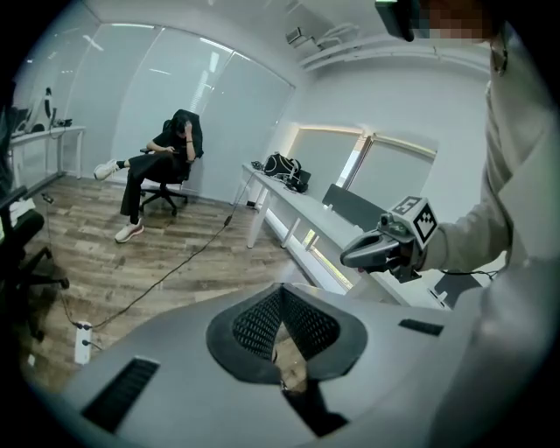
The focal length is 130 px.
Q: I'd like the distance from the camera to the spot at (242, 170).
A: 7.0 ft
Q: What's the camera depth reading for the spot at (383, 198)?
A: 3.5 ft
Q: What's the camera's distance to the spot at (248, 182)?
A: 7.4 ft
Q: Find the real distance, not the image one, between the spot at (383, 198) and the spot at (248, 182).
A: 6.7 ft
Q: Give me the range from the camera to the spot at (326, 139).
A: 5.3 ft
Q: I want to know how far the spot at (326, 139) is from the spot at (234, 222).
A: 5.7 ft
